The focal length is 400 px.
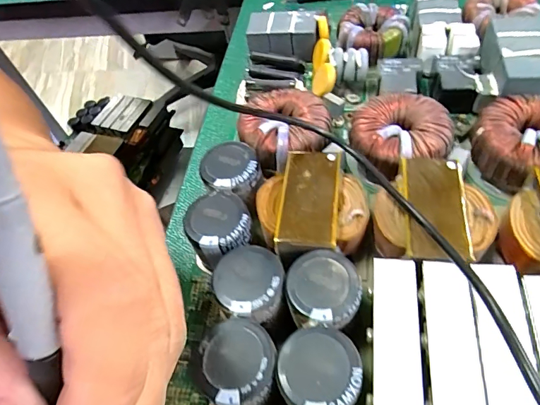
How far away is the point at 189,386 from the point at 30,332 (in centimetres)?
10.3

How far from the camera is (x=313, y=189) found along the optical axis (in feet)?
0.60

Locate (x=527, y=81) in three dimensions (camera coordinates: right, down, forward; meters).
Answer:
(0.135, -0.063, 0.204)

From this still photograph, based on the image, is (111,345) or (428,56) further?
(428,56)

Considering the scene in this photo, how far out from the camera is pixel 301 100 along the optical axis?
222 mm

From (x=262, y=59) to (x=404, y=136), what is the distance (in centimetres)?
12.4

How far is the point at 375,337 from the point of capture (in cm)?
15.1

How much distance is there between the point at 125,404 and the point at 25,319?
0.094ft

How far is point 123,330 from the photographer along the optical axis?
3.43 inches

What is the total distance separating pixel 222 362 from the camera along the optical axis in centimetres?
14.5

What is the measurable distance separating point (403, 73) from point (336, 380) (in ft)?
0.59

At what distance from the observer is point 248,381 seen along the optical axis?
14.0 cm

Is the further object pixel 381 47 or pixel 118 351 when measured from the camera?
pixel 381 47

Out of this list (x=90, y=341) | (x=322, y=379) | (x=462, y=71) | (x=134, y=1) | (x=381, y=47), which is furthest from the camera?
(x=134, y=1)

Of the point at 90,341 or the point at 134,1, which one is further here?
the point at 134,1

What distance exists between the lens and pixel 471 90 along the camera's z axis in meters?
0.22

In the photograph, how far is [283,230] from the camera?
0.562 ft

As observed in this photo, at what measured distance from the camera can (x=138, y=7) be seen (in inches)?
16.37

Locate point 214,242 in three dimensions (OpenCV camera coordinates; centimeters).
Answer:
(-2.4, 1.7, 17.4)

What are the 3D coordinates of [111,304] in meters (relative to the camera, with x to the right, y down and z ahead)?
(-0.033, 0.021, 0.086)

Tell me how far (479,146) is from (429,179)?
0.153 feet

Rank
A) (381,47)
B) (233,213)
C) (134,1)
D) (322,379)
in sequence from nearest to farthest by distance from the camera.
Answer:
(322,379) < (233,213) < (381,47) < (134,1)

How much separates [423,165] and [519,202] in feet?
0.14
